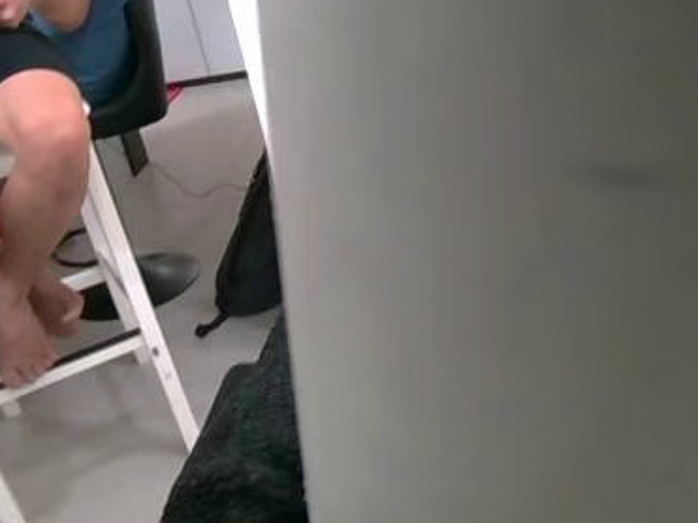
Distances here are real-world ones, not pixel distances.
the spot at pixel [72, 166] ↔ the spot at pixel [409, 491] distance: 113.1 cm.
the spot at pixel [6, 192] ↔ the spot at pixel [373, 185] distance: 114.9 cm.
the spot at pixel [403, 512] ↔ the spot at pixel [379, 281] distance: 2.1 cm.
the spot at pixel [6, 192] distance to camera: 110.0 cm.
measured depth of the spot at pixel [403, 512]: 6.5 cm.
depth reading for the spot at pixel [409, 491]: 6.4 cm.
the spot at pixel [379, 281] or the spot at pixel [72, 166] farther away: The spot at pixel [72, 166].
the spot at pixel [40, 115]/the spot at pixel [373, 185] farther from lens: The spot at pixel [40, 115].
